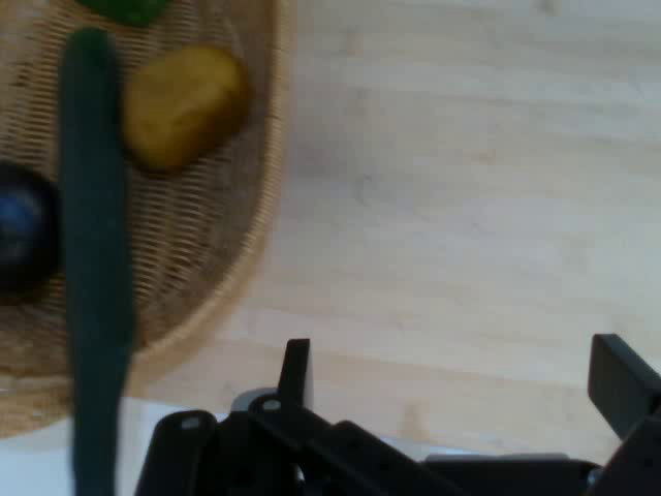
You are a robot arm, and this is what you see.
The cucumber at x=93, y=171 would end up on which side, left or right, if the picture were turned through 180°?
A) right B) left
-> A
If you covered the half of the photo that does show the potato, which half would stay visible, left or right?
A) right B) left
-> A
With columns numbered from the right edge, is the column shift that would bring the potato to the centre negative or positive?
A) negative B) positive
-> A
